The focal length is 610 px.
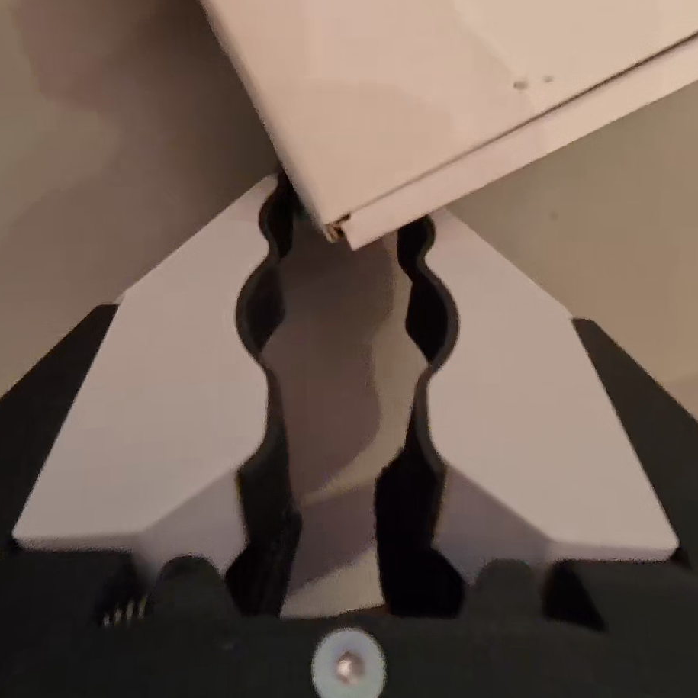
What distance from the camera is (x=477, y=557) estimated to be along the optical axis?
2.98 inches

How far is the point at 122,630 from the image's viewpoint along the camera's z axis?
0.187 ft

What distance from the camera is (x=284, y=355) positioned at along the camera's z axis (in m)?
0.162

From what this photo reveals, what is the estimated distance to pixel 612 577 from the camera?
2.57 inches

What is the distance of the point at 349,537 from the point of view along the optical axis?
17.9cm

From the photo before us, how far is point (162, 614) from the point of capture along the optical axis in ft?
0.201

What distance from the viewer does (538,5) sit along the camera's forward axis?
0.295 feet

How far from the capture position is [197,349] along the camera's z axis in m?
0.087

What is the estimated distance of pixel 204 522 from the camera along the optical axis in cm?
7.1
